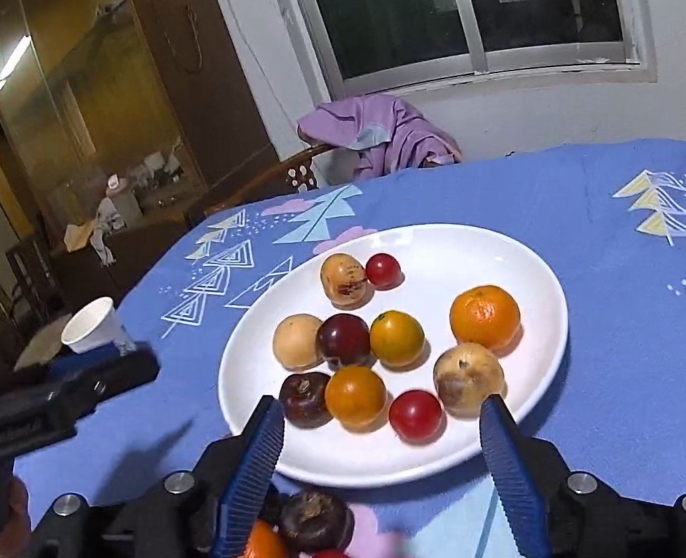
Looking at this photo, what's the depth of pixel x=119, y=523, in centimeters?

It's about 6.7cm away.

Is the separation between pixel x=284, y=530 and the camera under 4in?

No

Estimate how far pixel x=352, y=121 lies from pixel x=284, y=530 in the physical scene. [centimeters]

Somewhere around 108.1cm.

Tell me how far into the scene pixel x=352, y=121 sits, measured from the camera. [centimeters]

110.2cm from the camera.

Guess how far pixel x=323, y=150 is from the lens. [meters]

The depth is 1.197m.

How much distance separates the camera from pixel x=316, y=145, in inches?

The camera is 46.7in from pixel x=316, y=145.

